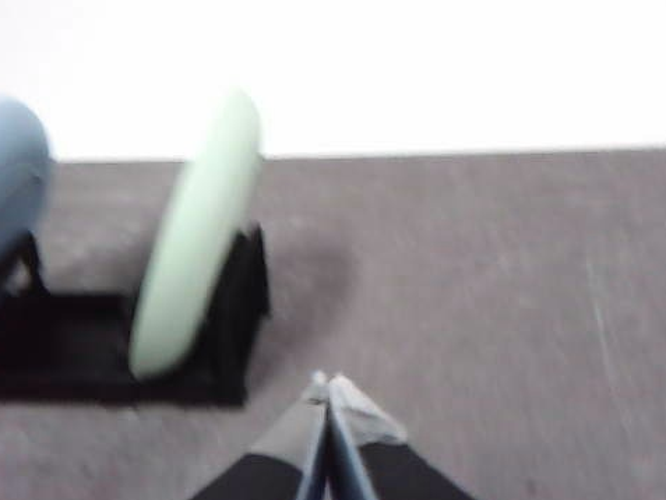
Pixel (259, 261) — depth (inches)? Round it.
I'd say 18 inches.
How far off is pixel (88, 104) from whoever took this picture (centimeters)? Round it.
79 centimeters or so.
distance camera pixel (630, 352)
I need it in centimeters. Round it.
43 centimeters.
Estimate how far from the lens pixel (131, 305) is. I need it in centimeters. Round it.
It's about 39 centimeters away.
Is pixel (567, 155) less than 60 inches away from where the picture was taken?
yes
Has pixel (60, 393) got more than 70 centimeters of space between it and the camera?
no
